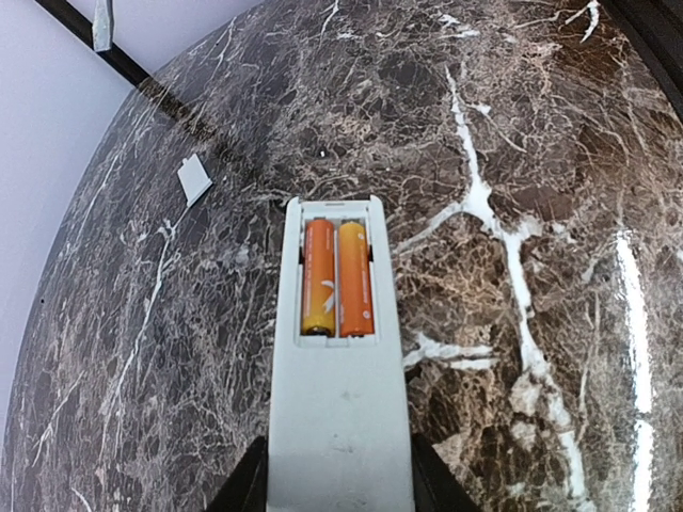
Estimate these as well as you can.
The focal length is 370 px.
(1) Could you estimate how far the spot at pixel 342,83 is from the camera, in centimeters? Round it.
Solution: 24cm
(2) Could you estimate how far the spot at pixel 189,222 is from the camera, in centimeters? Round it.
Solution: 26cm
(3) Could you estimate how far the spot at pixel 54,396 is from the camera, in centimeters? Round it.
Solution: 28cm
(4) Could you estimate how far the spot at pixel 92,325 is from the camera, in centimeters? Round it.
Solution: 28cm
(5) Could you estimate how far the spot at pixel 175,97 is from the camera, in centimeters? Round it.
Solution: 41cm
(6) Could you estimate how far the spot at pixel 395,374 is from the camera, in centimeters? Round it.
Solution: 9cm
